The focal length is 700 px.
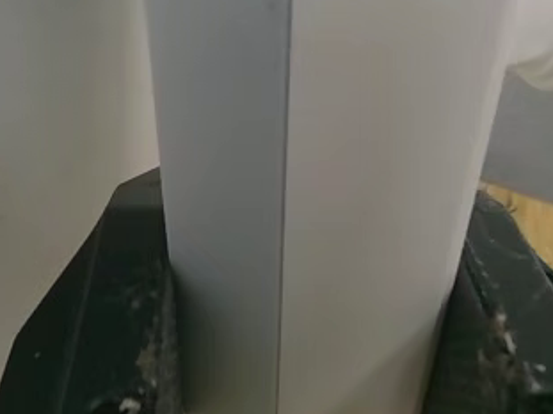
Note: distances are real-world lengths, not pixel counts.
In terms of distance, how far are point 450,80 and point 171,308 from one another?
1.28 inches

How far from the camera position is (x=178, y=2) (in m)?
0.054

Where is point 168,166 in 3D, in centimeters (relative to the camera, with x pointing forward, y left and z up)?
(6.2, 0.9, 0.4)

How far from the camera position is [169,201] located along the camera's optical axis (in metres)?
0.064

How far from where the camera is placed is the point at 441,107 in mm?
58

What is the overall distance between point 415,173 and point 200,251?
0.067 feet

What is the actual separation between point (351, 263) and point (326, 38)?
21 millimetres

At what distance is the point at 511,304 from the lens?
0.064 metres

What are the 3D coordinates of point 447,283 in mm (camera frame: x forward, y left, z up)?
(69, -16, -7)

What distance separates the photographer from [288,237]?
62 mm

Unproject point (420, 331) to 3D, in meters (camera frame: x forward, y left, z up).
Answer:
(0.071, -0.014, -0.012)

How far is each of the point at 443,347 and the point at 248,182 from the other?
0.093 feet

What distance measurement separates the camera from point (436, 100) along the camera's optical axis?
0.058 meters

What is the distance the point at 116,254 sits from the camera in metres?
0.068

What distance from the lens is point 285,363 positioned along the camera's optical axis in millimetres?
71

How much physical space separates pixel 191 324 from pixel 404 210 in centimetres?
2.4

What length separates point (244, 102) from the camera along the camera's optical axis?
0.187 feet

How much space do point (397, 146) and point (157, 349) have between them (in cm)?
2.6
